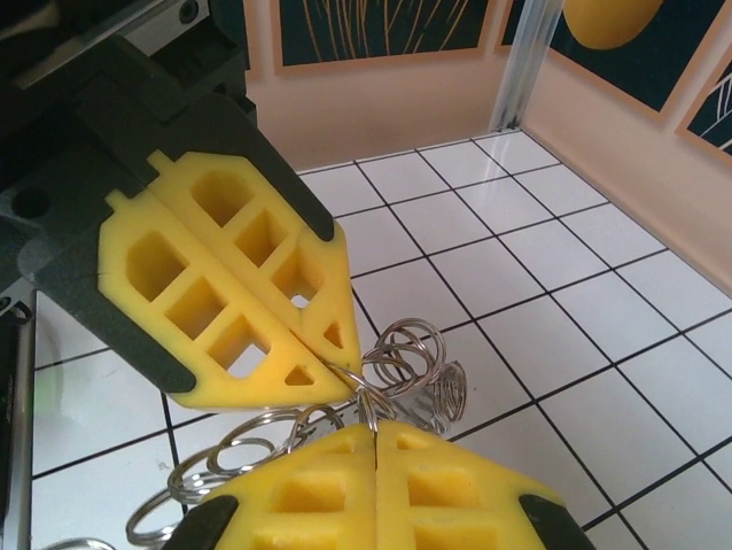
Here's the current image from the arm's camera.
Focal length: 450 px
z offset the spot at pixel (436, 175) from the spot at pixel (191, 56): 20.6 inches
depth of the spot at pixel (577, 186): 25.6 inches
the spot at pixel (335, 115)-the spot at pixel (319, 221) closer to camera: the spot at pixel (319, 221)
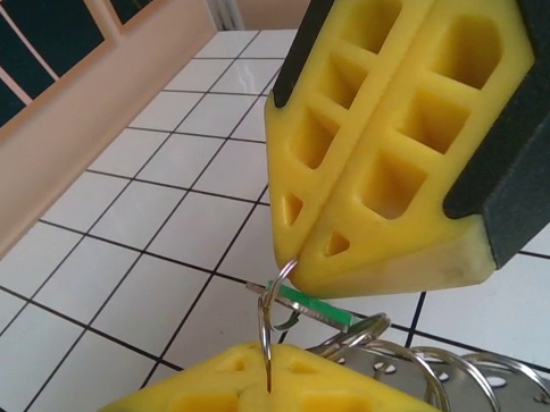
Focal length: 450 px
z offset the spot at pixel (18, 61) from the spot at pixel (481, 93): 20.1 inches
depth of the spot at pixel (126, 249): 20.4 inches
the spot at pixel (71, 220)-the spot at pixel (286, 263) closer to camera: the spot at pixel (286, 263)
